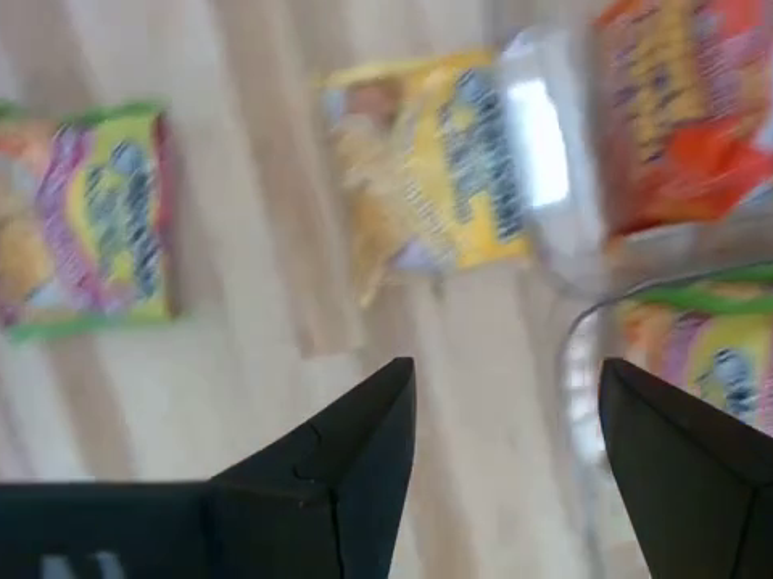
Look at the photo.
Question: Estimate the yellow packet near (414, 111)'s real width, not how big it looks in the image. Give it in millimetres. Reply in plain English.
Answer: 101mm or so.

Question: how far is the lime-chili Maruchan packet near (74, 187) from the yellow packet near (414, 111) in real life
Give it in millimetres. Reply in plain English.
Answer: About 205mm apart.

